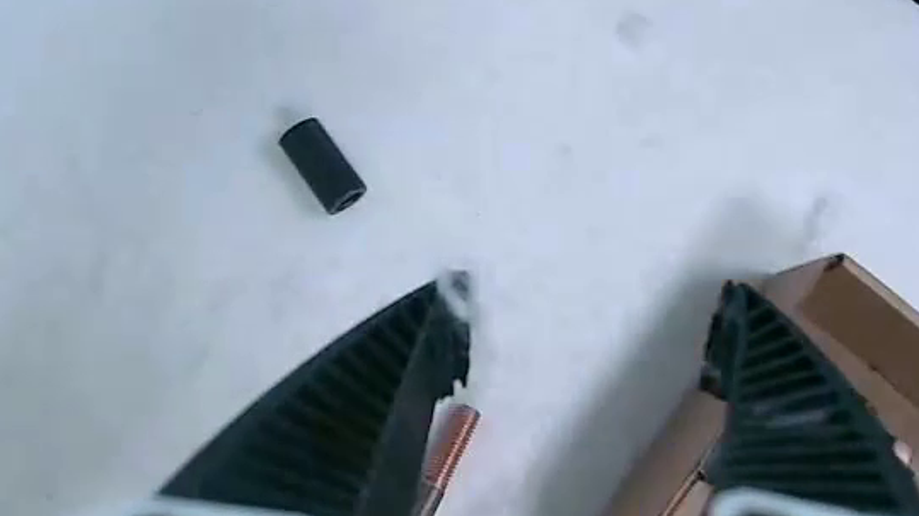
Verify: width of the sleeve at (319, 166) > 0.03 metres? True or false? false
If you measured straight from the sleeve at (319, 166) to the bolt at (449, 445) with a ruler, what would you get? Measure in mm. 106 millimetres
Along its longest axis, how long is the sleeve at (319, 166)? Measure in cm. 3 centimetres
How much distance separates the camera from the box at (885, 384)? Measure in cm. 28 centimetres
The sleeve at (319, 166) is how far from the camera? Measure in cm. 27 centimetres
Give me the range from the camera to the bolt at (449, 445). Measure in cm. 26 centimetres
